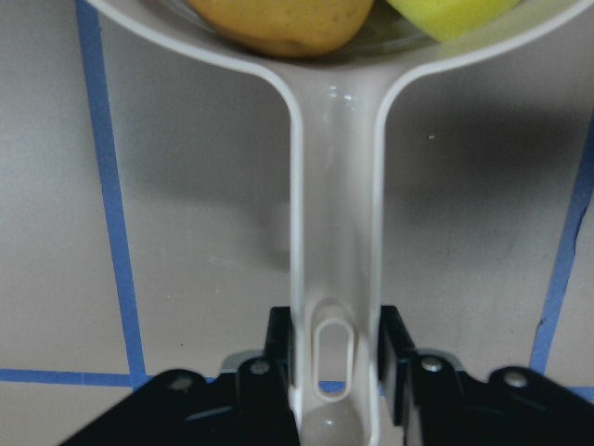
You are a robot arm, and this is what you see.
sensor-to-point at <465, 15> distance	15.3cm
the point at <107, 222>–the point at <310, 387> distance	14.3cm
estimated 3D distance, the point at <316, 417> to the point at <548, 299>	15.6cm
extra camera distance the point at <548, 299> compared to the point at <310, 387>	8.4cm
